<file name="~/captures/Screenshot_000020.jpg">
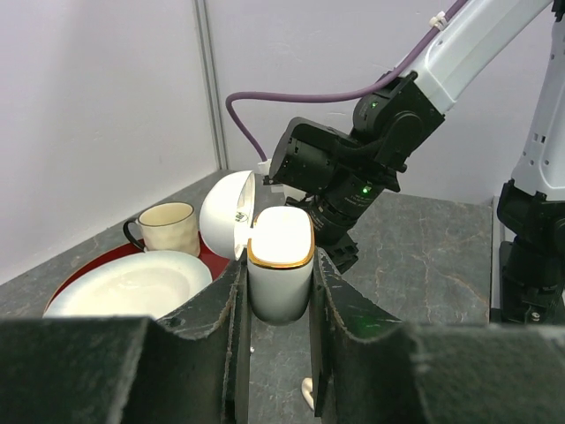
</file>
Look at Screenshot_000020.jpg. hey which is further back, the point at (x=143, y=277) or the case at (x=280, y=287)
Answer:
The point at (x=143, y=277)
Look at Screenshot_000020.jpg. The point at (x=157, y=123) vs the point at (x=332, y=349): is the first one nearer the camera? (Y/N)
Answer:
N
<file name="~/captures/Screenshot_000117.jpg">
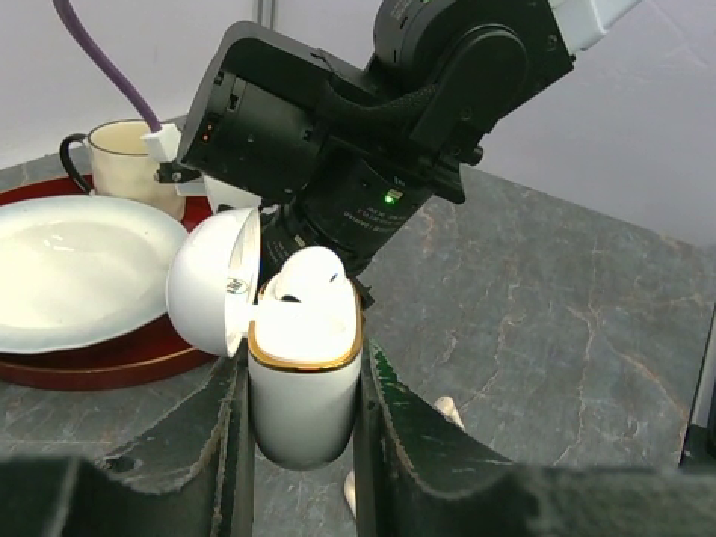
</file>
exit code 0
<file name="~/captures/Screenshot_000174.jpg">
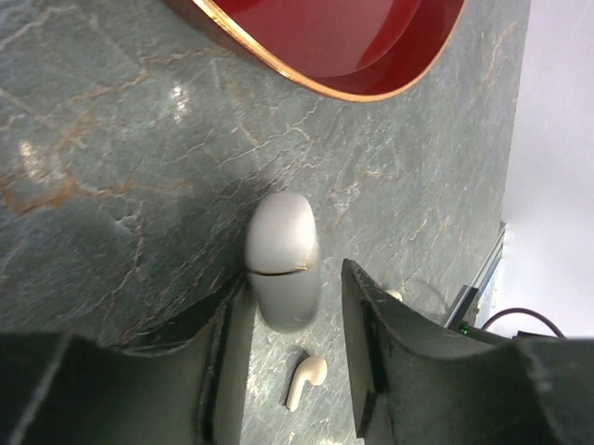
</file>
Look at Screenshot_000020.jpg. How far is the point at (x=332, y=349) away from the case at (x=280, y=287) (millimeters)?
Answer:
37 millimetres
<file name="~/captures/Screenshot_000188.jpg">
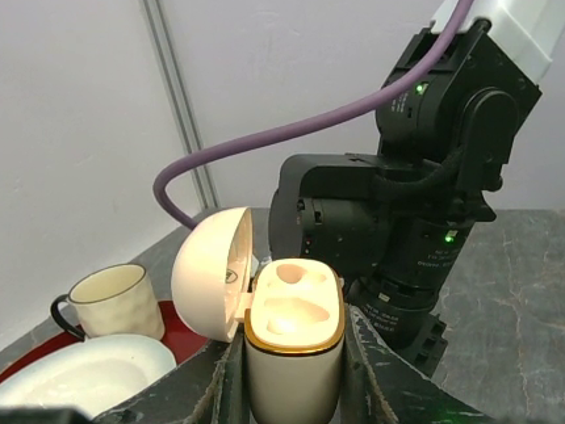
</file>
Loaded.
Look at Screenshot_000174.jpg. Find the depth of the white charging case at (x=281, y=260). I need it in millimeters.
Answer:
122 millimetres
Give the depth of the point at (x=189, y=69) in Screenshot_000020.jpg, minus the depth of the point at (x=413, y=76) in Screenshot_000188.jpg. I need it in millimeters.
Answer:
621 millimetres
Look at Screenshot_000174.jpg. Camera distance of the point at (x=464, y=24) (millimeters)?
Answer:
305 millimetres
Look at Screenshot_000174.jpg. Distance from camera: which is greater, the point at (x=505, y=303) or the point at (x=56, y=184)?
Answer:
The point at (x=505, y=303)
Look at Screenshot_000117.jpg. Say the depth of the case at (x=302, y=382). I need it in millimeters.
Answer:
105 millimetres
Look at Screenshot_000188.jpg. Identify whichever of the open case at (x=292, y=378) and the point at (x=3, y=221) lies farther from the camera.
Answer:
The point at (x=3, y=221)
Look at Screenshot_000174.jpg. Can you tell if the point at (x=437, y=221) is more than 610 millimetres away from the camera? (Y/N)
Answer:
N
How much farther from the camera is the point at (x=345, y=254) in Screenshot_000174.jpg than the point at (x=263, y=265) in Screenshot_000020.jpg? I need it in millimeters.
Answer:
108 millimetres
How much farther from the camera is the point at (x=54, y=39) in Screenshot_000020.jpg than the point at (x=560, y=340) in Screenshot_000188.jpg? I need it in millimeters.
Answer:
135 millimetres
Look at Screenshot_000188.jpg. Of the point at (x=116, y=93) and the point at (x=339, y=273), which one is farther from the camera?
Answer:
The point at (x=116, y=93)
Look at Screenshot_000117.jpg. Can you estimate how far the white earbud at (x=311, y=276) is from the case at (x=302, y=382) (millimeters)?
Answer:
33 millimetres
